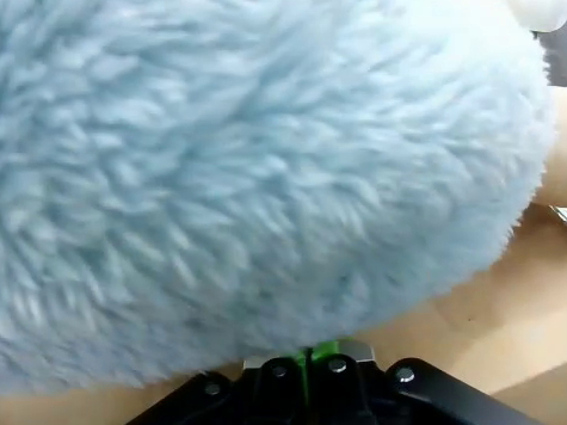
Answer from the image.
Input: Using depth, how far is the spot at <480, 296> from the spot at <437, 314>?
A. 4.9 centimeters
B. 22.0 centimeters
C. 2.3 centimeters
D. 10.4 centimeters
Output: C. 2.3 centimeters
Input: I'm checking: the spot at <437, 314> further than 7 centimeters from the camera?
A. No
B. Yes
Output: B. Yes
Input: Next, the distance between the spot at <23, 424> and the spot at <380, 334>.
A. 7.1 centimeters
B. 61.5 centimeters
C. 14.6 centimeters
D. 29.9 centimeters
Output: C. 14.6 centimeters
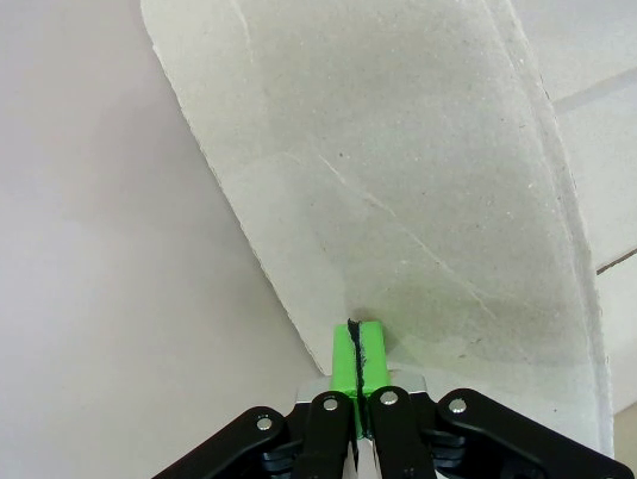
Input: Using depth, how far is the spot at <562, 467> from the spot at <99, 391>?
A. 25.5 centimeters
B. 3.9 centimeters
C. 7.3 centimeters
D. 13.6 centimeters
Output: A. 25.5 centimeters
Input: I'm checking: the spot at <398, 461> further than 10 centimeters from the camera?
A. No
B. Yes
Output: A. No
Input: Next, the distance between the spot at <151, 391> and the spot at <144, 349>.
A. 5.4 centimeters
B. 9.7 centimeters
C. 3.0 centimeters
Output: C. 3.0 centimeters
